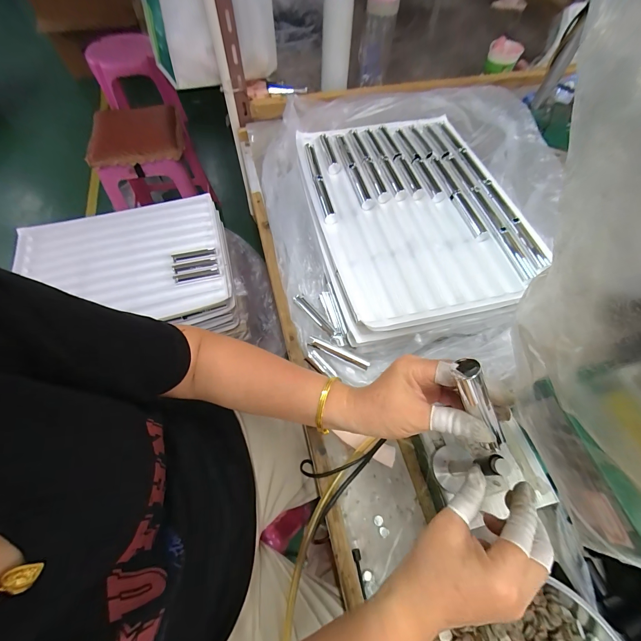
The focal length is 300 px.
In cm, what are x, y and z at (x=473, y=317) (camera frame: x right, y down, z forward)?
(20.4, -0.4, 40.2)

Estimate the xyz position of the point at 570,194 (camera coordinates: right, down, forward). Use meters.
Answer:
(0.128, -0.065, 0.155)

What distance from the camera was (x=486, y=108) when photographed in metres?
0.574

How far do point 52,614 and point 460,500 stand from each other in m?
0.284

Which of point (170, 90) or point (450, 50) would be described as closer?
point (450, 50)

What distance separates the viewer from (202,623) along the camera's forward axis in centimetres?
28.6

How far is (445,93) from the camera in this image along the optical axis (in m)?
0.596

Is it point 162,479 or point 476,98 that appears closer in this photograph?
point 162,479

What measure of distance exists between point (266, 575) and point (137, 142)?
131.2cm

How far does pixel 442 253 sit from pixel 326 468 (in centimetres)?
34.3

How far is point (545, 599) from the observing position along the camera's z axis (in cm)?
31.3

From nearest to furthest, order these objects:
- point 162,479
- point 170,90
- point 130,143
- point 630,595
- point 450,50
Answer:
1. point 162,479
2. point 630,595
3. point 450,50
4. point 130,143
5. point 170,90

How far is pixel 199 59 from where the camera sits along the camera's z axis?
643 mm

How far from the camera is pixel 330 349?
0.428 meters

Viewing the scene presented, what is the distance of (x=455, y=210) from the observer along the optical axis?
491 millimetres

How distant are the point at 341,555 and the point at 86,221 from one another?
84.5cm

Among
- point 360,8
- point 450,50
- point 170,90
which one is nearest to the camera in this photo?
point 360,8

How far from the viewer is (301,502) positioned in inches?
20.35

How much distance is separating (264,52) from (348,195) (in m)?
0.478

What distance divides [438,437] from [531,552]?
0.467 ft

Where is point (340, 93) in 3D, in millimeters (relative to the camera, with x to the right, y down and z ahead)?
(49, -553, 735)

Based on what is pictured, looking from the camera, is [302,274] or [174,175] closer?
[302,274]

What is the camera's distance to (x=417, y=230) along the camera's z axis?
18.59 inches
